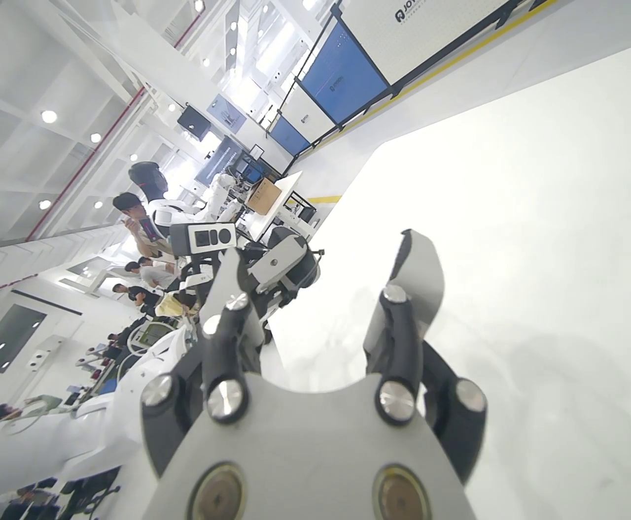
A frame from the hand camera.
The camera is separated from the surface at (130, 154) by 418 cm.
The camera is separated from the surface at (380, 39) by 221 cm.
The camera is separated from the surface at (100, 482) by 265 cm.
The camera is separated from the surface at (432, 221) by 33 cm.
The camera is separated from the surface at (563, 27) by 122 cm.
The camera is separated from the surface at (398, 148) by 54 cm.
